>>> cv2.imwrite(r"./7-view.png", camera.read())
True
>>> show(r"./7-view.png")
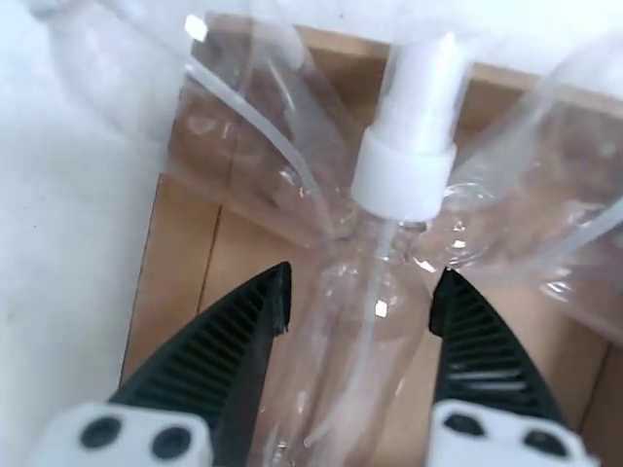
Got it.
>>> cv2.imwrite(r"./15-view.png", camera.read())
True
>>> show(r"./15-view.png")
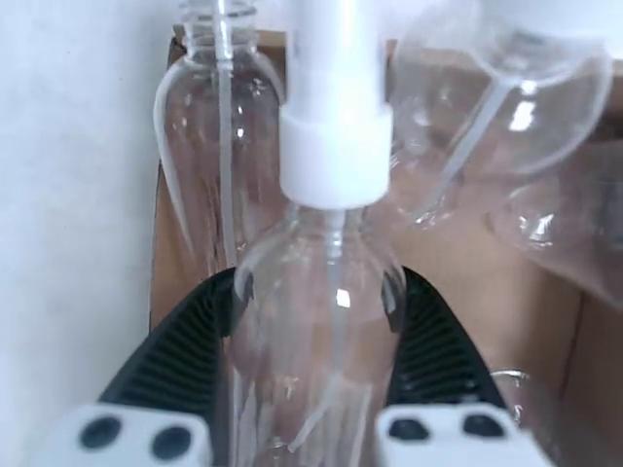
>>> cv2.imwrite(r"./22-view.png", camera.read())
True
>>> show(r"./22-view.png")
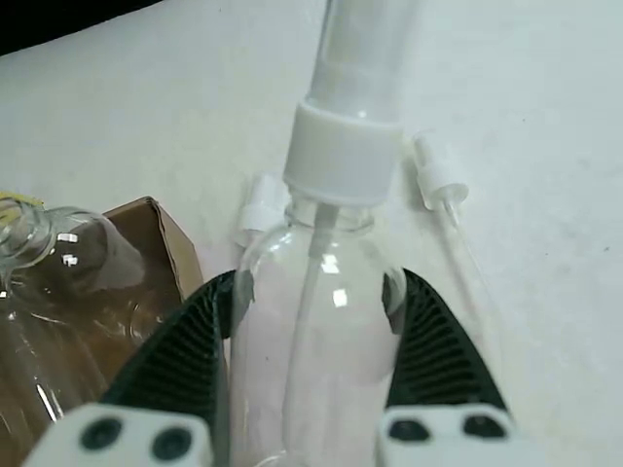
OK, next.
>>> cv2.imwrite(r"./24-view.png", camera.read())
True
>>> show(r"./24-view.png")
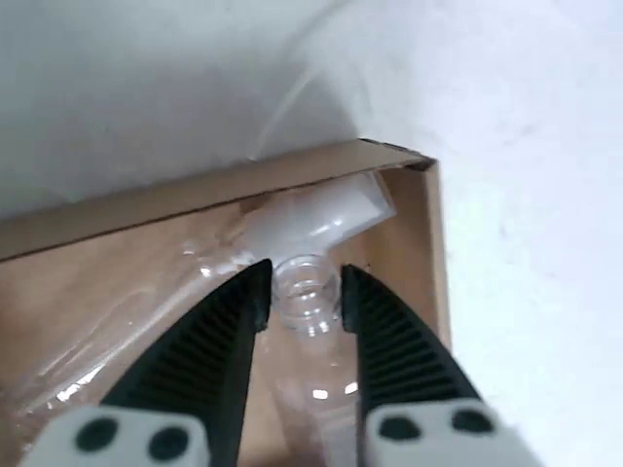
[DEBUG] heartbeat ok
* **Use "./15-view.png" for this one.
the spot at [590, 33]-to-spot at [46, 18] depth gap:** 2.7 centimeters
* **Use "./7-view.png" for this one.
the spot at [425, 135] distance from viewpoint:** 10.3 centimeters
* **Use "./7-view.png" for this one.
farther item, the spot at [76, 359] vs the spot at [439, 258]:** The spot at [76, 359]
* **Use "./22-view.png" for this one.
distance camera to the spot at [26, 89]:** 35.7 centimeters
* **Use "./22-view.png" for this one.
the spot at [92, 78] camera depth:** 35.1 centimeters
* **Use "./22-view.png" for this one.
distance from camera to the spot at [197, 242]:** 26.0 centimeters
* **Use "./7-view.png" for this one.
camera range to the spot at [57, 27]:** 17.4 centimeters
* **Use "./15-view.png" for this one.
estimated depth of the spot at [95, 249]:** 20.3 centimeters
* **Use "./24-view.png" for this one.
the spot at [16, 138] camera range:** 14.8 centimeters
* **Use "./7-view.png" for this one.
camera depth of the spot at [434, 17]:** 16.2 centimeters
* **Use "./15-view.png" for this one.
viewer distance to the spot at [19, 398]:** 21.6 centimeters
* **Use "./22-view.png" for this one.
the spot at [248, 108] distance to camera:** 31.1 centimeters
